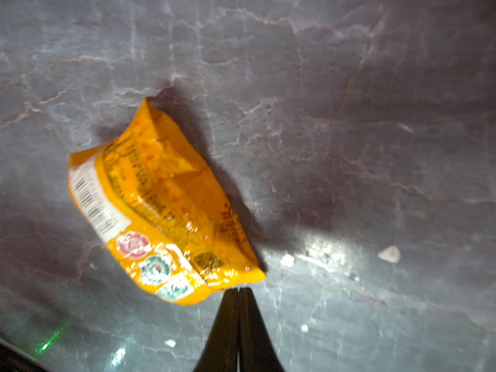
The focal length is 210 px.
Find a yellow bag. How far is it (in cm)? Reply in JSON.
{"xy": [147, 192], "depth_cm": 9.2}
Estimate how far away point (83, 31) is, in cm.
11.1
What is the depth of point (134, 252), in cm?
10.1
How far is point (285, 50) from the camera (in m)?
0.09
